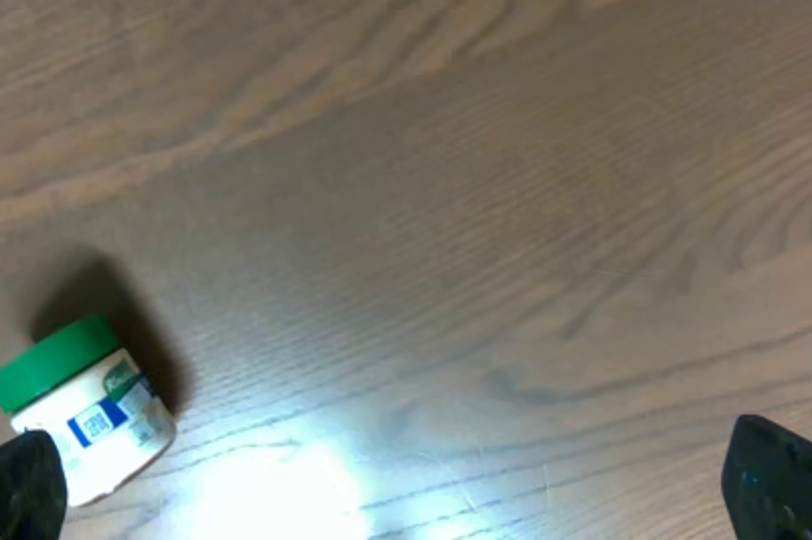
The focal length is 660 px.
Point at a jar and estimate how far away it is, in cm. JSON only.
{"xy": [73, 393], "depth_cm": 32.2}
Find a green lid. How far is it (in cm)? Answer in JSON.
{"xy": [65, 354], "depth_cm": 33.2}
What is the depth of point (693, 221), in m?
0.399
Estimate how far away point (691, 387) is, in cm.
40.5
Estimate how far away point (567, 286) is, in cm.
39.8
